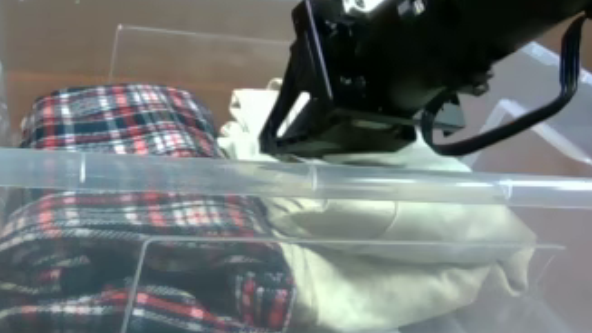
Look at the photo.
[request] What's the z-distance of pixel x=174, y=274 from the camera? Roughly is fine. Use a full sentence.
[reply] The depth of pixel x=174, y=274 is 226 millimetres.
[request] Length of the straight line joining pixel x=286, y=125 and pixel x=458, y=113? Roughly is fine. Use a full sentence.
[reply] The estimated distance from pixel x=458, y=113 to pixel x=286, y=125 is 92 millimetres.
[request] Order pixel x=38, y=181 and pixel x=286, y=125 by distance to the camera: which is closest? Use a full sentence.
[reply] Of the two, pixel x=38, y=181 and pixel x=286, y=125, the one nearest the camera is pixel x=38, y=181.
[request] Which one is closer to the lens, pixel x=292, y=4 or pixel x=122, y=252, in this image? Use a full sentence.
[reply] For pixel x=292, y=4 versus pixel x=122, y=252, closer to the camera is pixel x=122, y=252.
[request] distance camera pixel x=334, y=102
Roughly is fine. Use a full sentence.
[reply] Seen from the camera, pixel x=334, y=102 lies at a depth of 287 millimetres.
